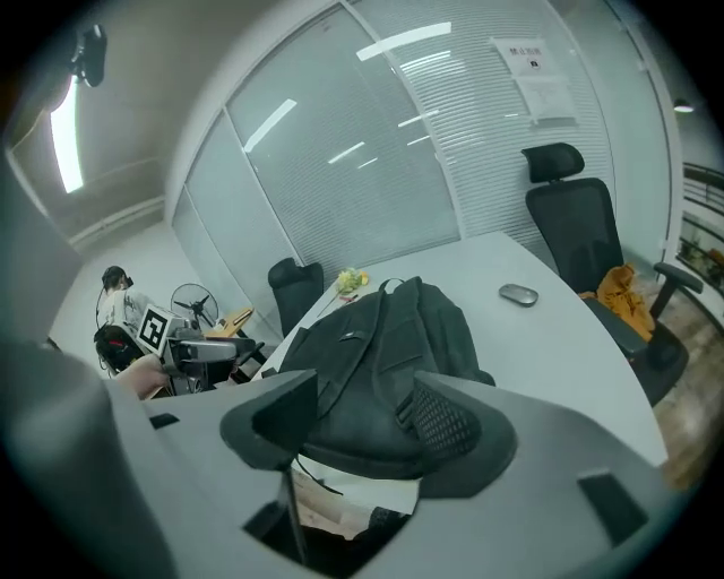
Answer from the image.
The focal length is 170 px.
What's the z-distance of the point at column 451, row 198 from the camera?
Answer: Looking through the camera, the point at column 451, row 198 is about 735 mm away.
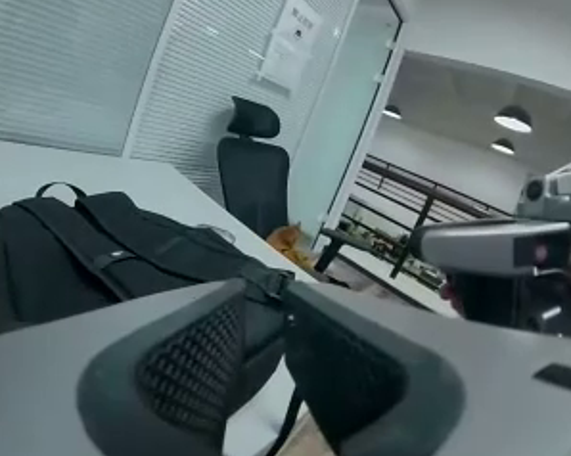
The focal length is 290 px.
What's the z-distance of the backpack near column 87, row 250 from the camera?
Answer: Looking through the camera, the backpack near column 87, row 250 is about 314 mm away.
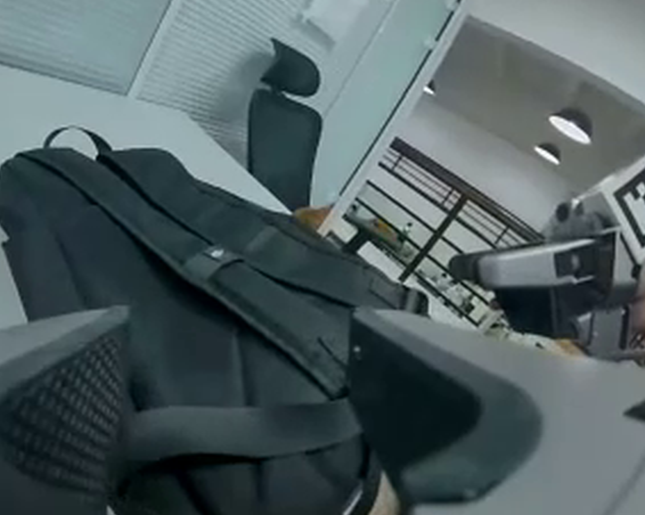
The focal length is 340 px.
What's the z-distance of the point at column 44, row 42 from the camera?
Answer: Looking through the camera, the point at column 44, row 42 is about 520 mm away.
